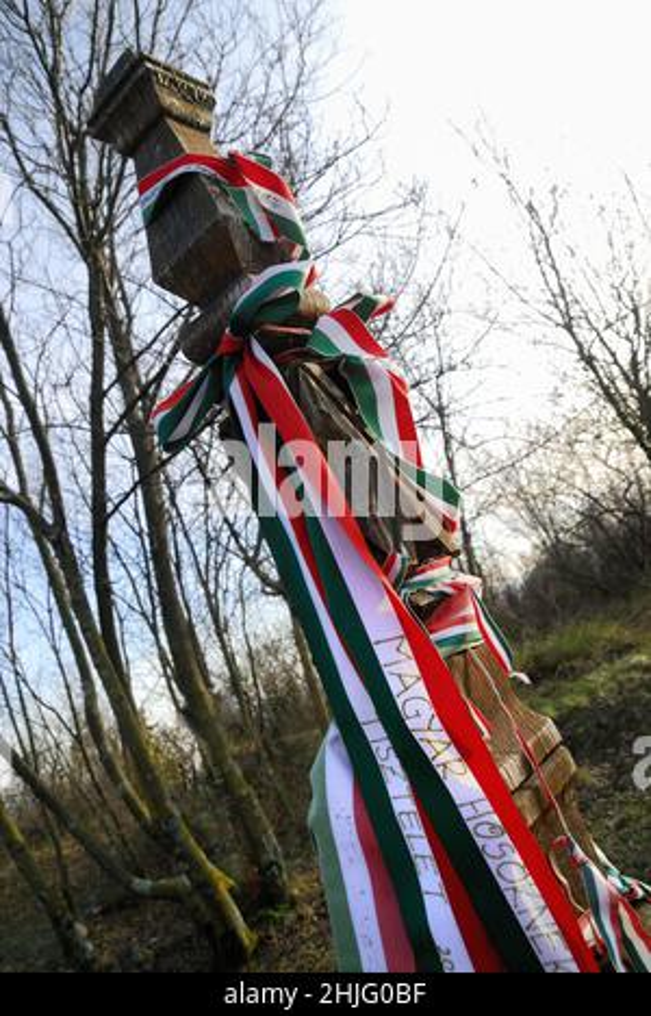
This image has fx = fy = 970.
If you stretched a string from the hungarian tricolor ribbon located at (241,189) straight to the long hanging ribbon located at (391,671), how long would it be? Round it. The distance separating the hungarian tricolor ribbon located at (241,189) and the long hanging ribbon located at (391,671) is roughly 0.7 m.
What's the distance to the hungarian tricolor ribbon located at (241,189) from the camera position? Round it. Looking through the camera, the hungarian tricolor ribbon located at (241,189) is about 1.4 m away.
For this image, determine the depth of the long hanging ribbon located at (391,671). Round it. The long hanging ribbon located at (391,671) sits 1.2 m from the camera.
